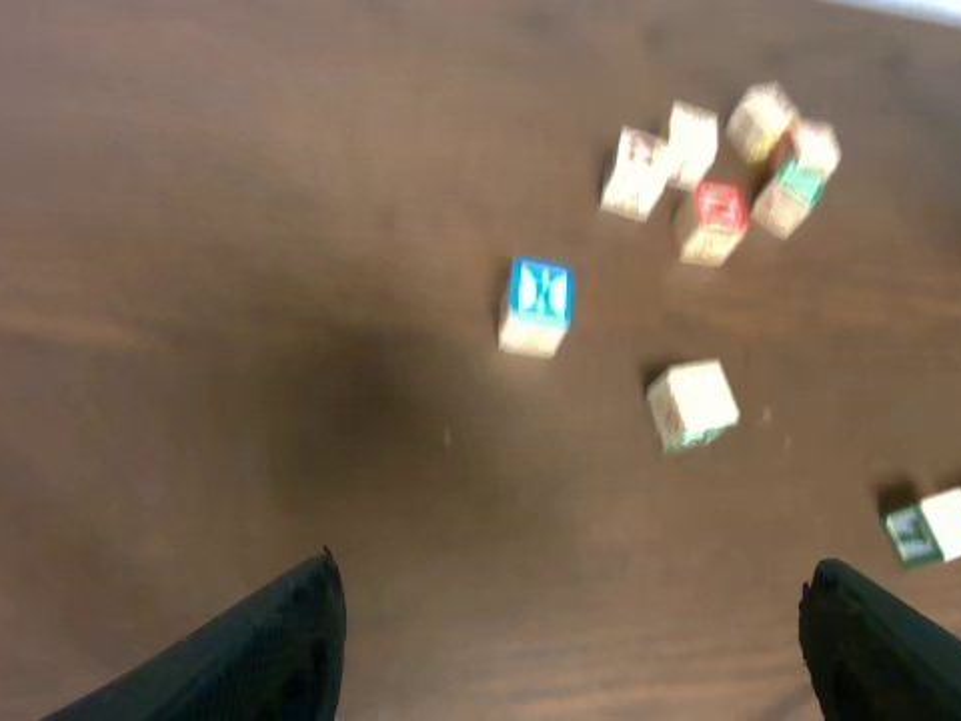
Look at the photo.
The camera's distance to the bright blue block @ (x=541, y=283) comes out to 31.1 centimetres.
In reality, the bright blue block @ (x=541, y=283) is 3.1 centimetres wide.
